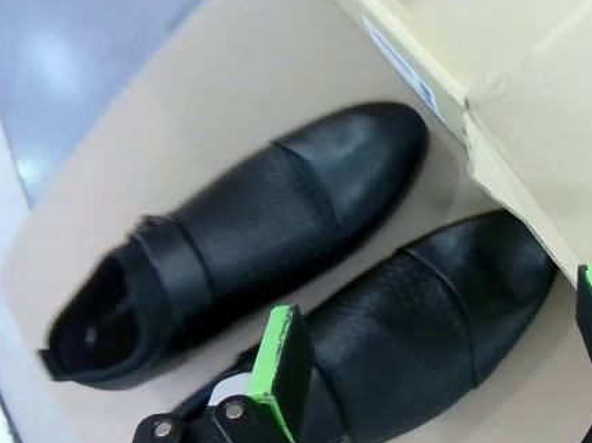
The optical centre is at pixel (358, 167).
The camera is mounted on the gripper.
Can you work out the 3D position of the shoe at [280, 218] relative to the camera? Please use x right, y down, z forward and give the numbers in centimeters.

(-4.3, 2.6, 26.3)

